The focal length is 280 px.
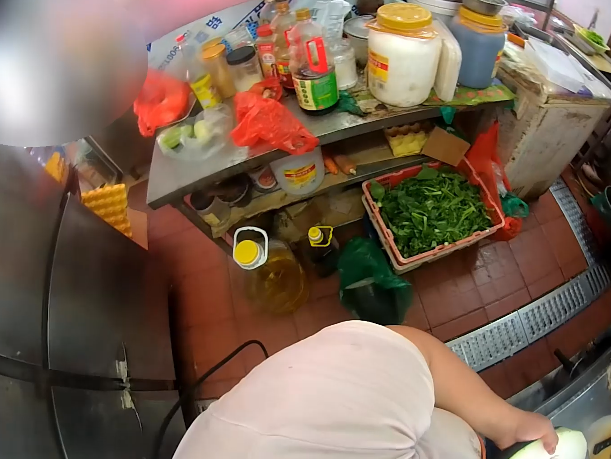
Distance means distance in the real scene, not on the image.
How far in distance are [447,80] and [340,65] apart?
299 mm

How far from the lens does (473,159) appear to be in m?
0.95

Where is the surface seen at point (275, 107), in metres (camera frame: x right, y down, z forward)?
(-0.078, -0.290, 0.620)

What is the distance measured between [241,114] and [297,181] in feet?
1.02

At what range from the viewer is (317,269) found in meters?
1.27

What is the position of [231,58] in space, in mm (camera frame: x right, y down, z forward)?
(-258, -546, 758)

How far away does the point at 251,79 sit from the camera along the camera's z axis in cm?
81.8

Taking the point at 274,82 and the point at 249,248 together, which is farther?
the point at 249,248

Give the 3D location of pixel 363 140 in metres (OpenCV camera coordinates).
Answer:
(0.219, -0.346, 1.021)

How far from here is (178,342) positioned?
1.15 metres

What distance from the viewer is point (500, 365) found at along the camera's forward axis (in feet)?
3.19

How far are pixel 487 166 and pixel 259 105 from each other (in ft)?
2.80

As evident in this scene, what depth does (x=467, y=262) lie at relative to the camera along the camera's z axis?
1.24 metres

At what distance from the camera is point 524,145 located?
781 millimetres

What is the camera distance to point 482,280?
1184 millimetres

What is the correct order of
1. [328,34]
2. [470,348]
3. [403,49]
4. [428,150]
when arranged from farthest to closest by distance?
1. [470,348]
2. [428,150]
3. [328,34]
4. [403,49]

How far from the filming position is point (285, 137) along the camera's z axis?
63.9cm

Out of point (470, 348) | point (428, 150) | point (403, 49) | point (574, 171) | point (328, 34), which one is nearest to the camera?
point (403, 49)

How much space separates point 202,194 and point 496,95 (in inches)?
39.51

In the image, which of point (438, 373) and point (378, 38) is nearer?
point (438, 373)

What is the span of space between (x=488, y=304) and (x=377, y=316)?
1.901ft

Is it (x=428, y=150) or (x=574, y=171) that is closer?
(x=428, y=150)

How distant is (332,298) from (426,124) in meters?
0.88
